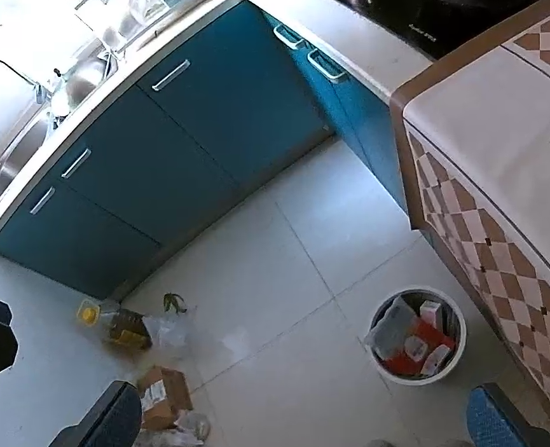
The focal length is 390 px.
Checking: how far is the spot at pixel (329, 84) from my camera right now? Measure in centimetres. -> 97.1 centimetres
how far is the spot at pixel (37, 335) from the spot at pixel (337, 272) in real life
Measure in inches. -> 43.4 inches
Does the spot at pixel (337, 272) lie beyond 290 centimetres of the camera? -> nope
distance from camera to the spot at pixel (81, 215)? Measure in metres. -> 1.298 metres
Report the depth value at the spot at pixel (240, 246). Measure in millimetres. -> 1565 millimetres
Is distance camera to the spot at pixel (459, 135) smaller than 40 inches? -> yep
